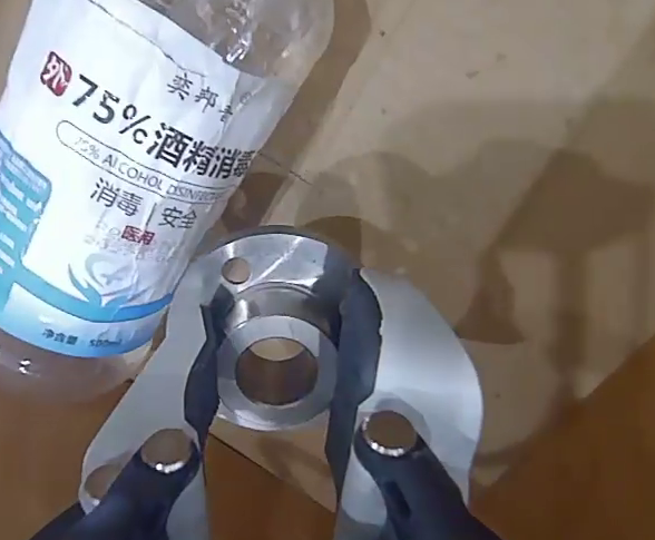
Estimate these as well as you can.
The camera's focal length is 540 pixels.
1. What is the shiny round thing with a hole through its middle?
It is a metal ring-shaped part with a flange.
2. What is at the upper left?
A bottle of alcohol disinfectant
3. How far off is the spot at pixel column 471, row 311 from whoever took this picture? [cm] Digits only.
17.0
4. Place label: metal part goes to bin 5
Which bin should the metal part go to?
Bin 5
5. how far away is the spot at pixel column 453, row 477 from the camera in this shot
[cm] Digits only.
8.8
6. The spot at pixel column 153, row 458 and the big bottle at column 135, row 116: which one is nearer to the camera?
spot at pixel column 153, row 458
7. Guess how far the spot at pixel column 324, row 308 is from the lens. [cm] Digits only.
12.4
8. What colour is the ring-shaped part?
The ring-shaped part is silver.
